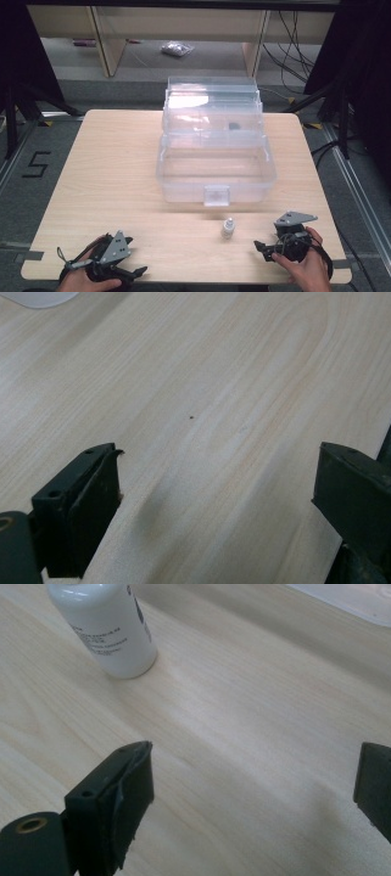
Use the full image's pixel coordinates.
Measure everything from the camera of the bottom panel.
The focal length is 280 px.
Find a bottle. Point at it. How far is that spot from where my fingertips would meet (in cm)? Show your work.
Where the fingertips would meet: pixel (249, 753), depth: about 11.2 cm
Bottle: pixel (105, 626), depth: about 11.3 cm
Forward = object depth - fingertip depth = 11.3 - 11.2 = 0.1 cm
Right of the fingertips: about -5.9 cm
Down from the fingertips: about -5.2 cm
Straight-line distance = sqrt(forward^2 + right^2 + down^2) = sqrt(0.1^2 + (-5.9)^2 + (-5.2)^2) = 7.9 cm
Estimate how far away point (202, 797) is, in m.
0.121
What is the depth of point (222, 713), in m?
0.136
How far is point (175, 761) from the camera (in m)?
0.128
